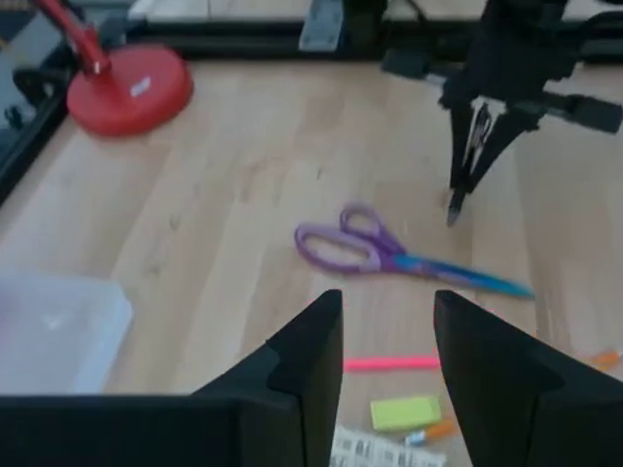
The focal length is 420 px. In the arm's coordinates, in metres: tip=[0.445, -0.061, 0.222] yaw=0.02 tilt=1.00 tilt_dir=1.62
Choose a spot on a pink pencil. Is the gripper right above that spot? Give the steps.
Pink pencil: at (422, 362)
Going straight down, the gripper lands at: (383, 462)
Gap right in the picture ≈ 0.032 m
Gap up in the picture ≈ 0.067 m
Picture right, in the arm's axes = (cos(yaw), sin(yaw)) = (cos(0.02), sin(0.02)) = (1.000, 0.020)
Picture up, in the arm's axes = (-sin(yaw), cos(yaw)) = (-0.020, 1.000)
Move = gap right × picture right + gap up × picture up = 0.032 × (1.000, 0.020) + 0.067 × (-0.020, 1.000) = (0.031, 0.068) m
New position = tip + move = (0.445, -0.061) + (0.031, 0.068) = (0.476, 0.007) m
Length of the move = √(0.031² + 0.068²) = 0.075 m
Lined up (within 0.02 m)? 0.075 ≥ 0.02, so no
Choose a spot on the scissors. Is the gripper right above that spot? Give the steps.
Scissors: at (373, 241)
Going straight down, the gripper lands at: (383, 462)
Gap right in the picture ≈ -0.001 m
Gap up in the picture ≈ 0.176 m
Picture right, in the arm's axes = (cos(yaw), sin(yaw)) = (cos(0.02), sin(0.02)) = (1.000, 0.020)
Picture up, in the arm's axes = (-sin(yaw), cos(yaw)) = (-0.020, 1.000)
Move = gap right × picture right + gap up × picture up = -0.001 × (1.000, 0.020) + 0.176 × (-0.020, 1.000) = (-0.005, 0.176) m
New position = tip + move = (0.445, -0.061) + (-0.005, 0.176) = (0.440, 0.115) m
Length of the move = √((-0.005)² + 0.176²) = 0.176 m
Lined up (within 0.02 m)? 0.176 ≥ 0.02, so no
